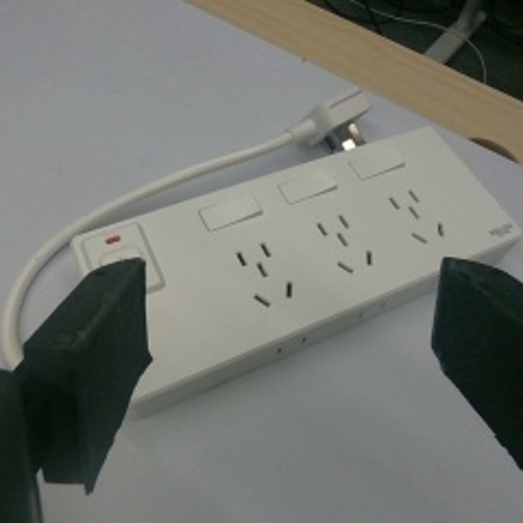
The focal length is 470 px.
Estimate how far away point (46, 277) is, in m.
0.234
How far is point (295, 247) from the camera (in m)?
0.227
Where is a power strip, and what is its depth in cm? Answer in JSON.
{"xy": [290, 253], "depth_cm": 22.5}
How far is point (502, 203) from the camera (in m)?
0.282
